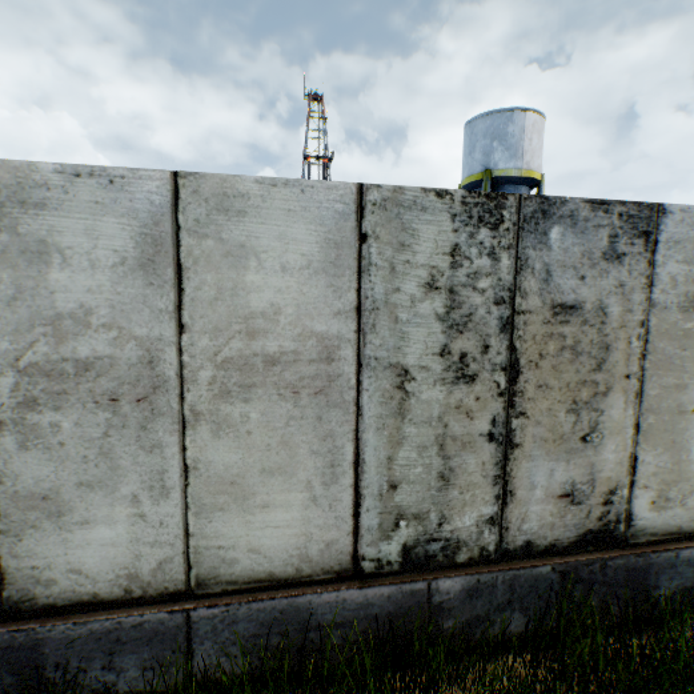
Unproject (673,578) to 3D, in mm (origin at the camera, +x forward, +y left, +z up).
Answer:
(3915, -2979, -2118)

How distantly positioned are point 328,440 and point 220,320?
115cm

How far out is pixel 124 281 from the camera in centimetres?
272

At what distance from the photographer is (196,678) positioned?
289 cm

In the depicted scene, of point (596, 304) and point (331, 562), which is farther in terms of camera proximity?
point (596, 304)

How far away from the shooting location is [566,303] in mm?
3423

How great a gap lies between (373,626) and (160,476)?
2.03m

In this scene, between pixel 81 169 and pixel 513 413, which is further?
pixel 513 413

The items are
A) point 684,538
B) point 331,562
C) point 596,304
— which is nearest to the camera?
point 331,562

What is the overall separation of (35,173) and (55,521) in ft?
7.28

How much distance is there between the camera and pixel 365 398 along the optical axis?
124 inches

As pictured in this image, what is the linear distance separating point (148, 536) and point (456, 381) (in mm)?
2483

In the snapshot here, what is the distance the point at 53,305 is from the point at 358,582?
9.56 feet

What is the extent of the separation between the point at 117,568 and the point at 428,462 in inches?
92.2

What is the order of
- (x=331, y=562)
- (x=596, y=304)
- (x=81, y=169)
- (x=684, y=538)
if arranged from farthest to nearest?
(x=684, y=538) > (x=596, y=304) > (x=331, y=562) > (x=81, y=169)

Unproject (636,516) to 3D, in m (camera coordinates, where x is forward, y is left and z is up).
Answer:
(3.80, -2.56, -1.50)

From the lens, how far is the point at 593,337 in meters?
3.51

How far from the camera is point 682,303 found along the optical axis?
3658 mm

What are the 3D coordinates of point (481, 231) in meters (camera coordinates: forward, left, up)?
(3.21, -1.00, 0.86)

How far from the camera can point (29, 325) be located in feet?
8.65

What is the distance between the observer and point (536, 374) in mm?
3432

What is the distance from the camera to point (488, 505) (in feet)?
11.4

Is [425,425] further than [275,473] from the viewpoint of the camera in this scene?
Yes
